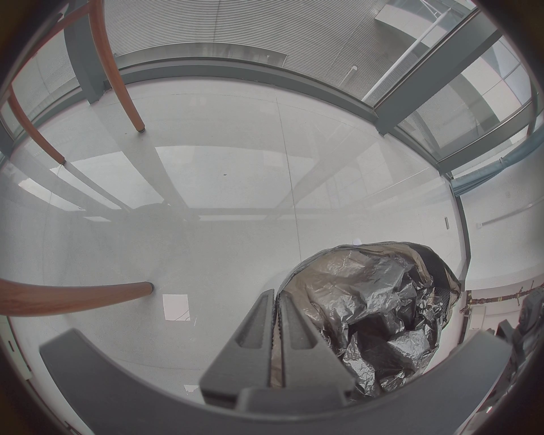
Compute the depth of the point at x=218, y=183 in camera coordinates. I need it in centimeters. 33.4cm
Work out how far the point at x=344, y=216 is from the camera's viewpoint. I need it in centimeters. 42.0cm
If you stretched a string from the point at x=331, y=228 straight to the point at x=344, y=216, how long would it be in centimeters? 7.1cm
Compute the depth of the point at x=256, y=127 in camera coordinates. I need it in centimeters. 41.5cm
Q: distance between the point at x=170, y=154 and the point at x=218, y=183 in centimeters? 15.7cm
